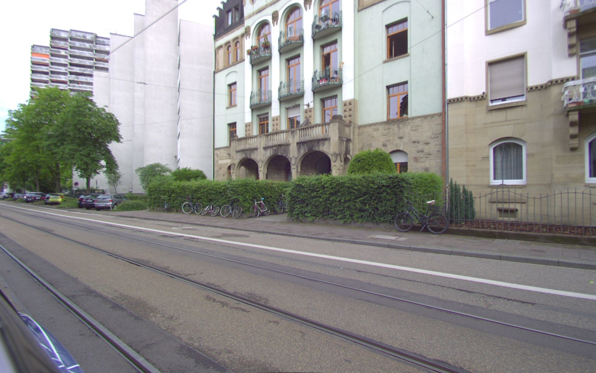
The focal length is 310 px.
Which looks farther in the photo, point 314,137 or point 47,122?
point 47,122

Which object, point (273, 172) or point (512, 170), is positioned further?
point (273, 172)

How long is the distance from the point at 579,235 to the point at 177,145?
37.7m

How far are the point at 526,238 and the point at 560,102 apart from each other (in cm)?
755

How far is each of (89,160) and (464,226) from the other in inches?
1407

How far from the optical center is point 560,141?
1252 centimetres

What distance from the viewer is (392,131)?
1738cm

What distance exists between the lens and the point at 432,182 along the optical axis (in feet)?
42.5

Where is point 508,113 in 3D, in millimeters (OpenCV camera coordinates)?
(9694, -3159, 13963)

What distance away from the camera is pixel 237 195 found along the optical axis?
54.6 ft

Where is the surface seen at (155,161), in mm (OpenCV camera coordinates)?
(-17238, -2965, 38774)

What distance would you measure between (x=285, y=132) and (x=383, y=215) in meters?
10.4

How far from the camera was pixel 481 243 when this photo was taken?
8.08 meters

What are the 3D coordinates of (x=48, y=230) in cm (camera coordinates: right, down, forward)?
(-944, 169, 1195)

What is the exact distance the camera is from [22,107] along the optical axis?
4007 centimetres

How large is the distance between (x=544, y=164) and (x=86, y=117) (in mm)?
37724

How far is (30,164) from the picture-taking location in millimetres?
50722

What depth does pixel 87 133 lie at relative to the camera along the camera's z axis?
3172 cm

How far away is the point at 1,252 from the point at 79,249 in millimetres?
1687

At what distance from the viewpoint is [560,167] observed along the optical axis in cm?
1251

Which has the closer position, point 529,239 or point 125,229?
point 529,239

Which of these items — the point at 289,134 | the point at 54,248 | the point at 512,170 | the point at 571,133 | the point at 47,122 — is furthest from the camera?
the point at 47,122

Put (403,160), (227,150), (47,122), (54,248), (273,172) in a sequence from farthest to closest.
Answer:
(47,122) > (227,150) > (273,172) > (403,160) > (54,248)
